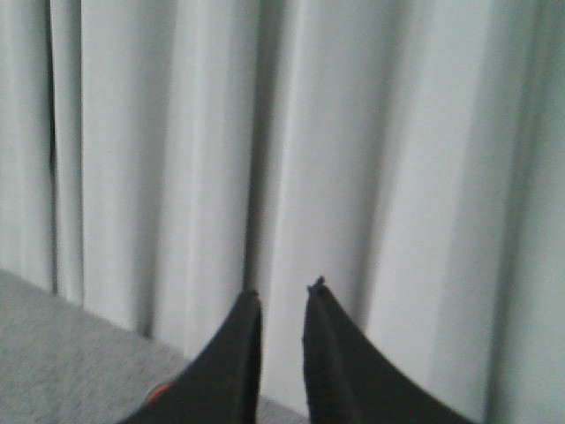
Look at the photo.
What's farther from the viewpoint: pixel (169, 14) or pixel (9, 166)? Pixel (9, 166)
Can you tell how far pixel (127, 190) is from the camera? 56.7 centimeters
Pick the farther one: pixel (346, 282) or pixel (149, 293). Pixel (149, 293)
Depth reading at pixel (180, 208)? 56.4 centimeters
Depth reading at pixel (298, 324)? 48.9 centimeters
